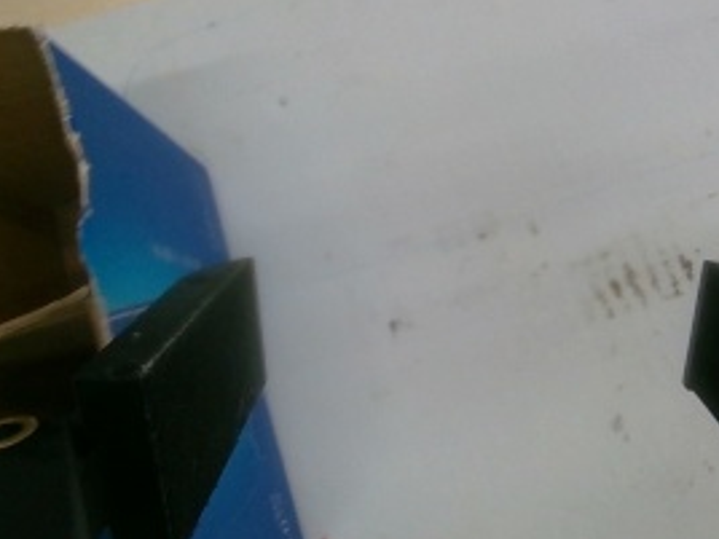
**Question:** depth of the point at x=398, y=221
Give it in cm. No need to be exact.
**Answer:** Around 35 centimeters.

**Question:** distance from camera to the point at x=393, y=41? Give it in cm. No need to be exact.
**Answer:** I'd estimate 37 centimeters.

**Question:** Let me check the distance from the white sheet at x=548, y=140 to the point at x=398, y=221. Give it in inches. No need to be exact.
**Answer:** Roughly 4 inches in a straight line.

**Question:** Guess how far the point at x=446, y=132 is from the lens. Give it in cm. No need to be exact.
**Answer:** That's 36 centimeters.

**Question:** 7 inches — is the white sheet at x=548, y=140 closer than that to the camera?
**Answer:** No

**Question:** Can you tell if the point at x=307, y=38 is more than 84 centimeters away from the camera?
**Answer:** No

